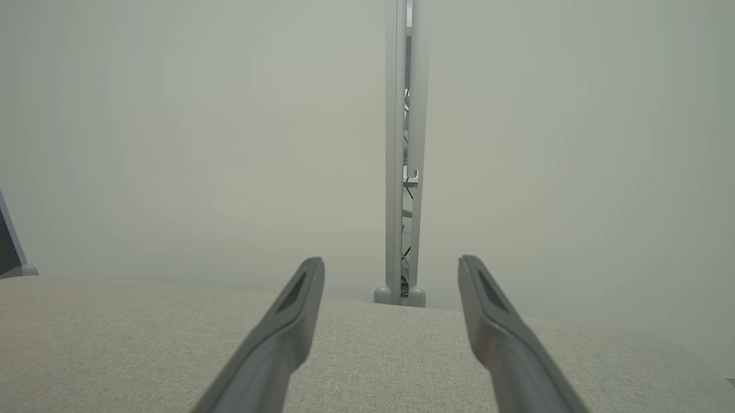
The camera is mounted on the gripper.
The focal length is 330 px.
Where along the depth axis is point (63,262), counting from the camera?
0.821 m

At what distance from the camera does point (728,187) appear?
0.540 m

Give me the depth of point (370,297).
0.708 m

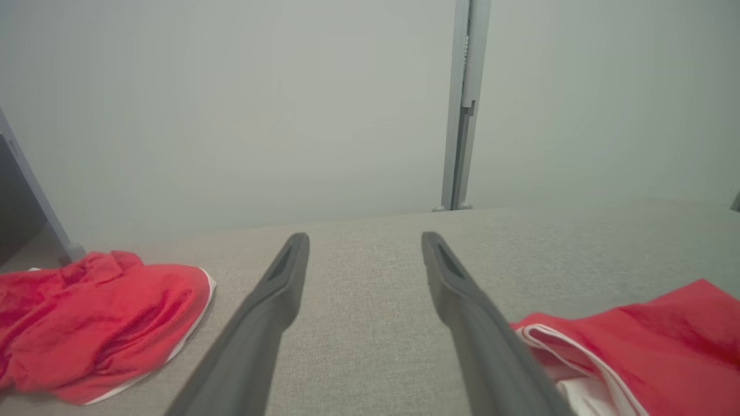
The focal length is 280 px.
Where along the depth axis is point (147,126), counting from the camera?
0.559 m

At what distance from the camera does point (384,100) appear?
0.605 m

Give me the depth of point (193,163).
0.603 m

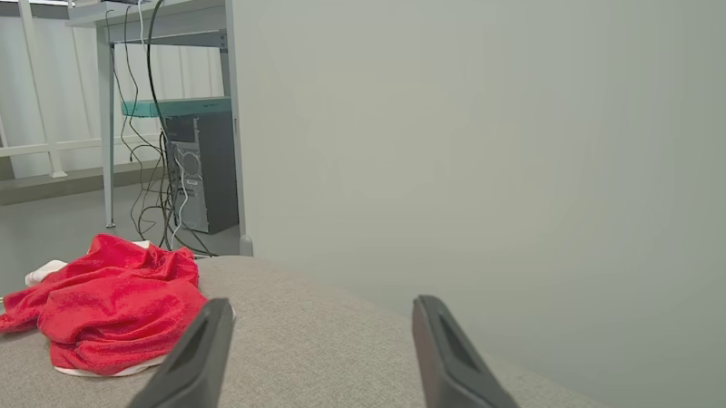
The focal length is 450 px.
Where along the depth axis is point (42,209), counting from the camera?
1.929 m

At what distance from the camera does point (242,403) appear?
0.270 m

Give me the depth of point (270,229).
0.927 m

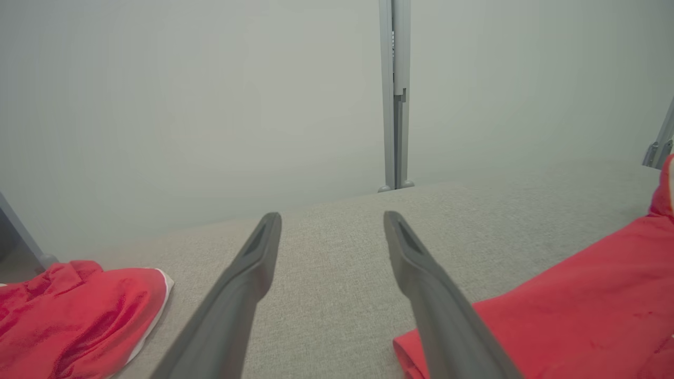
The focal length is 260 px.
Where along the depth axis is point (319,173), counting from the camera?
0.676 m

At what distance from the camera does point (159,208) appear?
0.623 m

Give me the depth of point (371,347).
0.189 m

